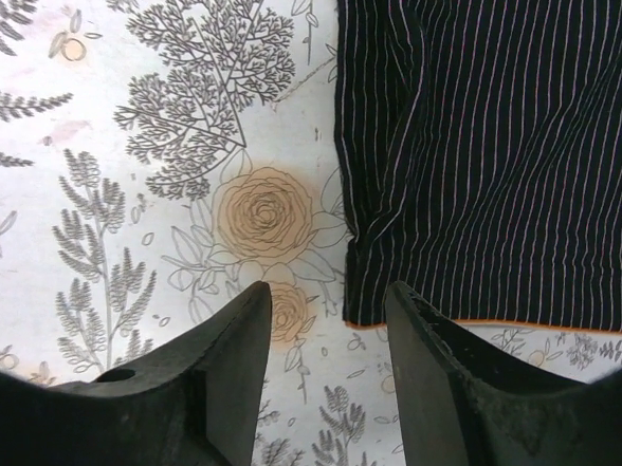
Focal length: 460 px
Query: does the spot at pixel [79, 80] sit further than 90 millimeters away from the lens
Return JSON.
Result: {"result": true}
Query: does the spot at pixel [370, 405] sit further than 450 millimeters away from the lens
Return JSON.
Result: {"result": false}
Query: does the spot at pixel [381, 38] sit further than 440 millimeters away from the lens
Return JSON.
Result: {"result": false}
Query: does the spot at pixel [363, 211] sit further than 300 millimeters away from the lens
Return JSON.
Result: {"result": false}
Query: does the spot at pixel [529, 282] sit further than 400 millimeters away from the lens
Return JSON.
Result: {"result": false}
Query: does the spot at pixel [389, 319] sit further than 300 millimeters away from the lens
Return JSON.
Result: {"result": false}
